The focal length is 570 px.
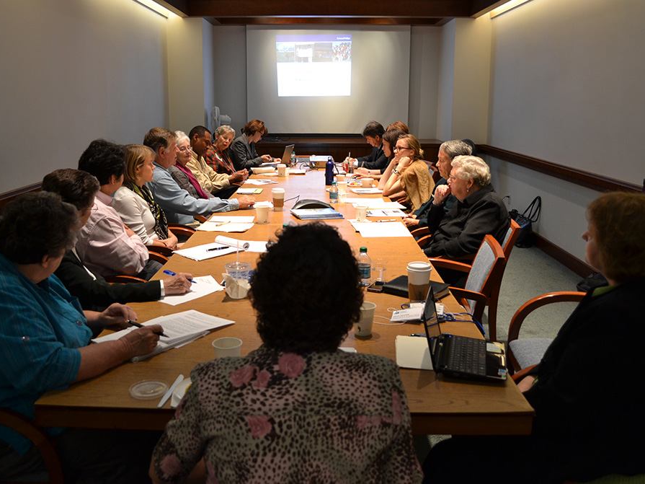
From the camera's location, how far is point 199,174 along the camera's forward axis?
19.0 feet

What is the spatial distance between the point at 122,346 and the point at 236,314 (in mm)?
498

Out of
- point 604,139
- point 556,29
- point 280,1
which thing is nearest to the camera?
point 604,139

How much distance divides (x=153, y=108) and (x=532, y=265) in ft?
17.1

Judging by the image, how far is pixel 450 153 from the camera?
14.3 feet

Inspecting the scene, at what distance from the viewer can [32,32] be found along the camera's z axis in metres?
4.27

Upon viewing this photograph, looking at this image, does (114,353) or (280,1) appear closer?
(114,353)

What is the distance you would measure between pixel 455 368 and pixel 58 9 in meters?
4.66

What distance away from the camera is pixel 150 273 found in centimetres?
333

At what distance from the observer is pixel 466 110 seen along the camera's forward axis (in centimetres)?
841

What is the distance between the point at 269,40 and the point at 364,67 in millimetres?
1588

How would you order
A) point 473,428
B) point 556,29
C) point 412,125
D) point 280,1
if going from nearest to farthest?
point 473,428 → point 556,29 → point 280,1 → point 412,125

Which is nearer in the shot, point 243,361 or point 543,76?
point 243,361

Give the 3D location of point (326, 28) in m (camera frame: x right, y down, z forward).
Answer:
(0.07, -3.42, 9.11)

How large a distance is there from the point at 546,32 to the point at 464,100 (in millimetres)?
2330

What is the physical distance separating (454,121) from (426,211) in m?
4.37

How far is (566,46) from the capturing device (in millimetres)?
5557

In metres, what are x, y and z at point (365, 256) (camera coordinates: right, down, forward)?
(0.18, 0.06, 2.48)

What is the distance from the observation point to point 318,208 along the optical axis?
4090 mm

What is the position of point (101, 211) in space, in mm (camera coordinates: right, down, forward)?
(-1140, -156, 2904)

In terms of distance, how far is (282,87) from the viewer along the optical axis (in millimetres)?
9292

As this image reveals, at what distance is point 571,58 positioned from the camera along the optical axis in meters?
5.45

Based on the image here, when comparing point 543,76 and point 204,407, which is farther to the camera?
point 543,76
